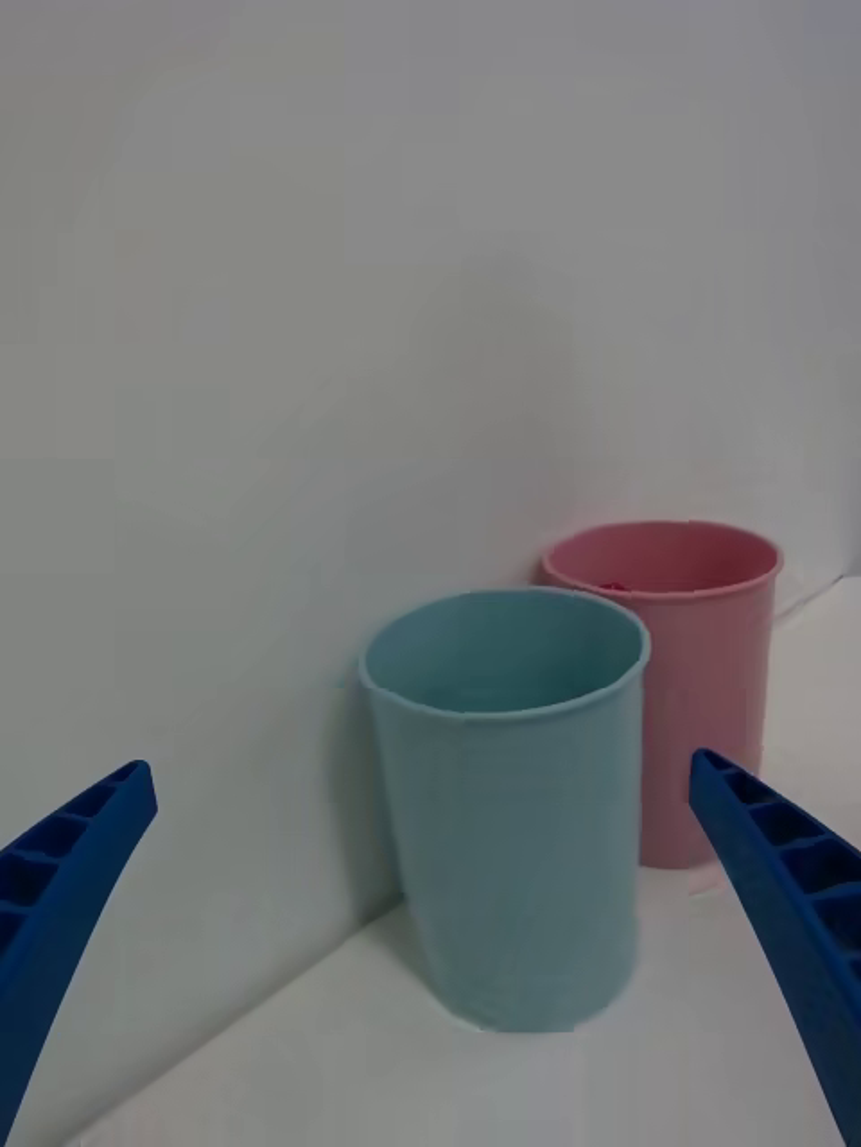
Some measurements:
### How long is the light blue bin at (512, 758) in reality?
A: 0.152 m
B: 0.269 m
B: 0.269 m

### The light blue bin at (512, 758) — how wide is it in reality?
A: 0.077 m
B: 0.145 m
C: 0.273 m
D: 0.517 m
B: 0.145 m

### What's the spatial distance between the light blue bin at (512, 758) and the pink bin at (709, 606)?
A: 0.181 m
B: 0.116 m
A: 0.181 m

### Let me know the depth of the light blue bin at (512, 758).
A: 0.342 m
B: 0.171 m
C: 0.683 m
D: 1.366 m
A: 0.342 m

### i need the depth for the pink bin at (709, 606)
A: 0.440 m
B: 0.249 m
A: 0.440 m

